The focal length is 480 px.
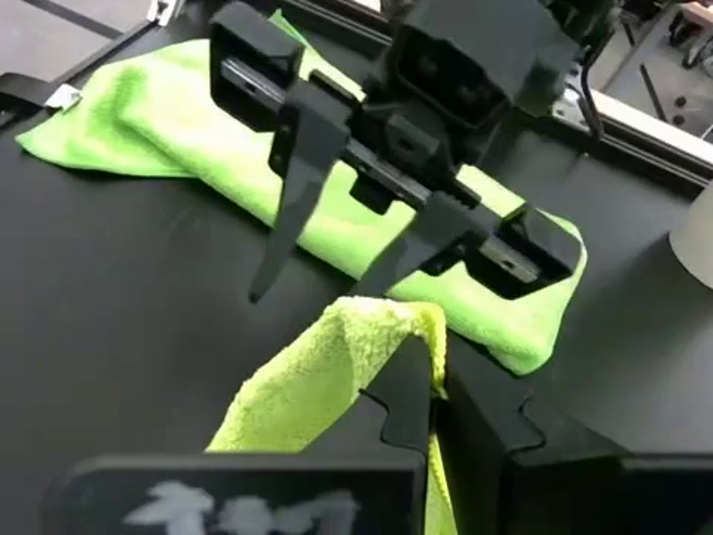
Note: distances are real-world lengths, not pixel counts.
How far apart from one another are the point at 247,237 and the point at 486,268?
6.51 inches

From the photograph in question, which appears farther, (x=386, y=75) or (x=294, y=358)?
(x=386, y=75)

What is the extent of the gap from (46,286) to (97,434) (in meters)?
0.090

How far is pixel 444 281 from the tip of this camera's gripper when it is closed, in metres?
0.221

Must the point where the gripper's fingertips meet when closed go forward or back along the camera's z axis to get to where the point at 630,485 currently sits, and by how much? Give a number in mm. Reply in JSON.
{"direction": "back", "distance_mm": 74}

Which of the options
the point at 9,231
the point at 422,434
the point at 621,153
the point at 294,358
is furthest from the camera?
the point at 621,153

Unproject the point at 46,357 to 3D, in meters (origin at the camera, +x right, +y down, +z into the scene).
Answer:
(-0.151, 0.044, 0.242)

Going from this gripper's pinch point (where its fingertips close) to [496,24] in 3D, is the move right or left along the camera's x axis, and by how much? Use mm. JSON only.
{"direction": "right", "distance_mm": 32}

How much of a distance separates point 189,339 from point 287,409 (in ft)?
0.543

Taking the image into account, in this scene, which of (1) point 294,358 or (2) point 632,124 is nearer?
(1) point 294,358

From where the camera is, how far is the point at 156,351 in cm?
25.9

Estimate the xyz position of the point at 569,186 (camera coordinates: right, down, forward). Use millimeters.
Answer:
(223, -84, 488)

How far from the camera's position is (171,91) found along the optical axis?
1.155ft

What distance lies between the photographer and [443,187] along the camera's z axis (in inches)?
8.39

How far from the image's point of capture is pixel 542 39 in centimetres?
16.6

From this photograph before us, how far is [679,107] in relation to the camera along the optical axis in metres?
2.632

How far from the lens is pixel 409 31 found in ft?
0.555

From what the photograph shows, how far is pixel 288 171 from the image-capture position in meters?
0.193

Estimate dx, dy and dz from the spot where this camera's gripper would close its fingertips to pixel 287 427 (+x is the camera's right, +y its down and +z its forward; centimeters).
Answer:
(-3.4, 2.1, 1.4)

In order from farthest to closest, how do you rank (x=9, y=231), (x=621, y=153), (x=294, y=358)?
(x=621, y=153), (x=9, y=231), (x=294, y=358)

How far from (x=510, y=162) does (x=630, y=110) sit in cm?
22.5

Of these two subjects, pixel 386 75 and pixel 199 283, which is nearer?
pixel 386 75

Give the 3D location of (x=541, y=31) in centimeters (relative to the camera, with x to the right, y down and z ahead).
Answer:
(6.5, -8.3, 16.6)

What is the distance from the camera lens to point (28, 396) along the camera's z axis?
22.9cm

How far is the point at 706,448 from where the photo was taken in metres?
0.325

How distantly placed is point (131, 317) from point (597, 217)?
0.423m
